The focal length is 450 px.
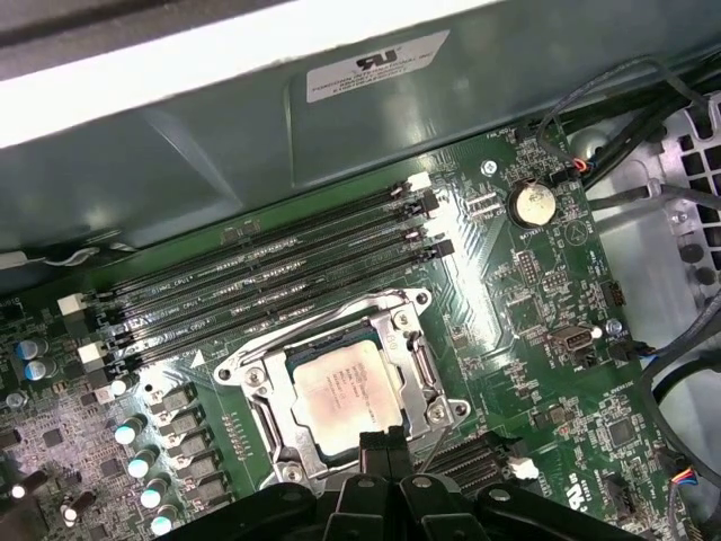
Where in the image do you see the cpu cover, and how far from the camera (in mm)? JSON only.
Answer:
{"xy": [414, 358], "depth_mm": 201}

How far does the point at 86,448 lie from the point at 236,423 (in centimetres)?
6.3

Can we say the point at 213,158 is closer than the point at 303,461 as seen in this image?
Yes

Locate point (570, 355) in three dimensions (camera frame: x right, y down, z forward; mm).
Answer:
(104, 39, 218)

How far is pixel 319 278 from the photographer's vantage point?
199mm

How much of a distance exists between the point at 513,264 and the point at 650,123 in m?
0.11

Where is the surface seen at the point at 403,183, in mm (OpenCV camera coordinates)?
(20, -40, 193)

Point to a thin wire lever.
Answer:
(435, 449)

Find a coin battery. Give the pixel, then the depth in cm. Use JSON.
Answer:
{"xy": [530, 203], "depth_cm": 20.9}

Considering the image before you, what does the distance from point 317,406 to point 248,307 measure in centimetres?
5.2

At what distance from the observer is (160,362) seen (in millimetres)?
191

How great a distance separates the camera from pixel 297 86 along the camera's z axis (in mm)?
89

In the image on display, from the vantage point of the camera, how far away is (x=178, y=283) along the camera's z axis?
191 mm

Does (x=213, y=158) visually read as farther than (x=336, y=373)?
No

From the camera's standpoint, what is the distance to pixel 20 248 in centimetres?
14.4

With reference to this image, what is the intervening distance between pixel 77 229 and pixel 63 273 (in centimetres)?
5.0

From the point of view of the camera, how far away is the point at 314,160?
0.15 m

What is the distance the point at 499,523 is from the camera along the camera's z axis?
0.10 m

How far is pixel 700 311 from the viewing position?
24.4cm

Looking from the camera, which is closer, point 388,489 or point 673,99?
point 388,489
